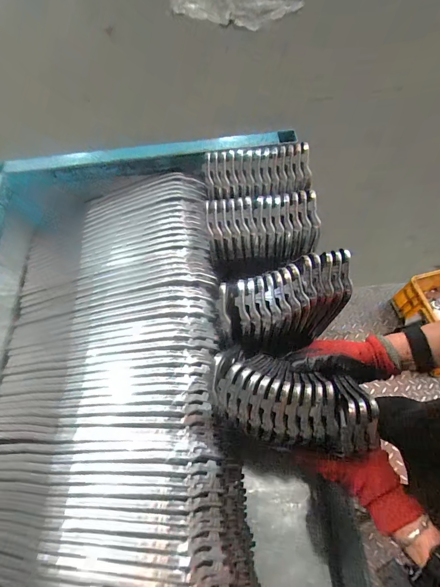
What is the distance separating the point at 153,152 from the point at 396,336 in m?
0.56

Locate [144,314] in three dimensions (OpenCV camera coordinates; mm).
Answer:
(-131, 37, 549)

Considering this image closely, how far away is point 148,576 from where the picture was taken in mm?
386

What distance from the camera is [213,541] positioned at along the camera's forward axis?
1.317 ft

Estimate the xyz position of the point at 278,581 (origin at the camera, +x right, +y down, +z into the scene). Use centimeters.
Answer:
(12.2, 59.6, 65.4)

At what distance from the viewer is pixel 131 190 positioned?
689 millimetres

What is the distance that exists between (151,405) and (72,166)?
0.51 meters

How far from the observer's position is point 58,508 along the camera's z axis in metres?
0.46

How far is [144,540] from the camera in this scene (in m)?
0.40

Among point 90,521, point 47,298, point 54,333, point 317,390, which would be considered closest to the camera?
point 317,390

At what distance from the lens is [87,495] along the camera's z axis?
45.3 cm

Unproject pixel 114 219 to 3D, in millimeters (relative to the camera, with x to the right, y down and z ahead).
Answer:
(-226, -158, 678)

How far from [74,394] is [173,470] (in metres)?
0.22

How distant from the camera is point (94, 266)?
0.64 meters

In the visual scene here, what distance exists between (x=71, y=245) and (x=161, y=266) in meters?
0.27

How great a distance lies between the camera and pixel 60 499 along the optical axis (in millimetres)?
466

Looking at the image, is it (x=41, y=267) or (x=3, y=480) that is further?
(x=41, y=267)

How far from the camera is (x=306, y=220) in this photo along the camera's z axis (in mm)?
531

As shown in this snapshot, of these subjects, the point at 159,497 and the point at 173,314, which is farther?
the point at 173,314

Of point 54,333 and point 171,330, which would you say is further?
point 54,333

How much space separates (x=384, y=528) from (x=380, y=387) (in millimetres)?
340

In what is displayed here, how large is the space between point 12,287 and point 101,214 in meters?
0.25

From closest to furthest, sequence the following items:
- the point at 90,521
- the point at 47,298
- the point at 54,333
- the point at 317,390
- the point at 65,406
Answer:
the point at 317,390 → the point at 90,521 → the point at 65,406 → the point at 54,333 → the point at 47,298
